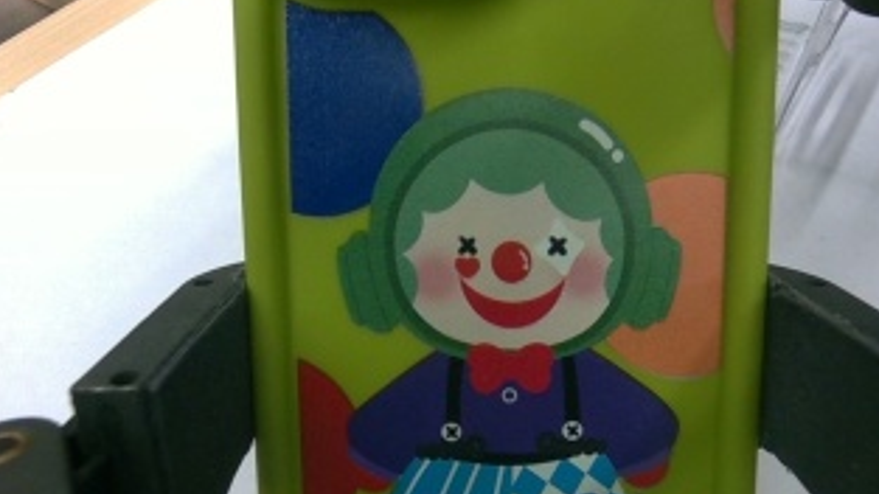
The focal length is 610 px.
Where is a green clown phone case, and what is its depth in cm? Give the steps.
Pixel: (509, 65)
Endpoints: (248, 252), (765, 252)
Size in pixels = 765 - 248 = 517 px
True size: about 6.8 cm
Distance from the camera = focal length * true size / size in pixels = 610 * 6.8 / 517 = 8.0 cm
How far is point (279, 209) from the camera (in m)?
0.080
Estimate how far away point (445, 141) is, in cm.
7.8
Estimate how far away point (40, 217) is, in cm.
27.8
